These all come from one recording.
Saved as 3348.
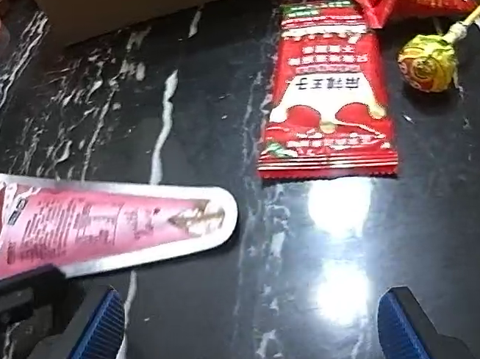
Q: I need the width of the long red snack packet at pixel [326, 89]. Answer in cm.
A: 5.6
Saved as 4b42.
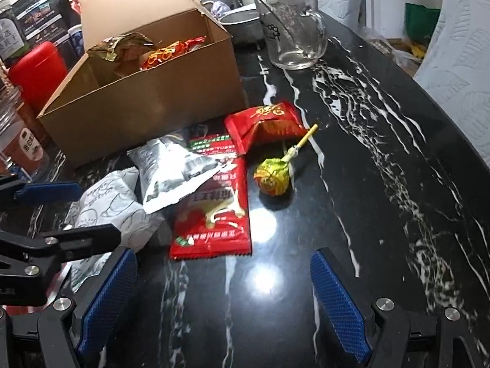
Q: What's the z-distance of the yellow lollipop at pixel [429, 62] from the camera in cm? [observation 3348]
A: 19.3
